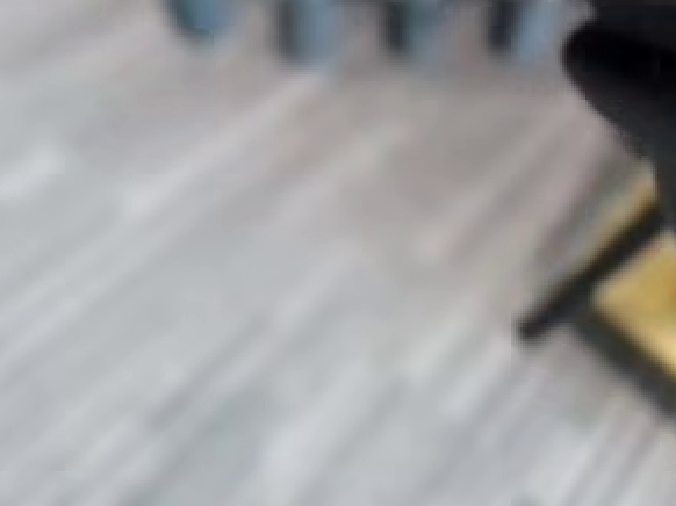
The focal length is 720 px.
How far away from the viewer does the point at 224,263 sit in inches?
25.63

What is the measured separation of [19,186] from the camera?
2.126 ft

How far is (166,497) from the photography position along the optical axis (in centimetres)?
57.5

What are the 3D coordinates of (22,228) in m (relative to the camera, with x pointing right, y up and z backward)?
(-0.265, 0.022, -0.633)

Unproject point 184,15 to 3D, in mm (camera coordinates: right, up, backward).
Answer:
(-27, 42, -126)

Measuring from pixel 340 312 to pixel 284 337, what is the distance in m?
0.054

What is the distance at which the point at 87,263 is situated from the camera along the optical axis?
24.87 inches

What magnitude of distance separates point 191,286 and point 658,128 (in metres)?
0.598

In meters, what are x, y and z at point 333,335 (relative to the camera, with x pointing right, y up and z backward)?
(-0.003, -0.071, -0.645)

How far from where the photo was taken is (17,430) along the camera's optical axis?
57.5 centimetres

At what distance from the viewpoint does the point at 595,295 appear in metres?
0.685

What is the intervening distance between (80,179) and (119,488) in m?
0.263

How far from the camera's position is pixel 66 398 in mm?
589

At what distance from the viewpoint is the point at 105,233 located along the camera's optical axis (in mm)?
644

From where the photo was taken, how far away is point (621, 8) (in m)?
0.066
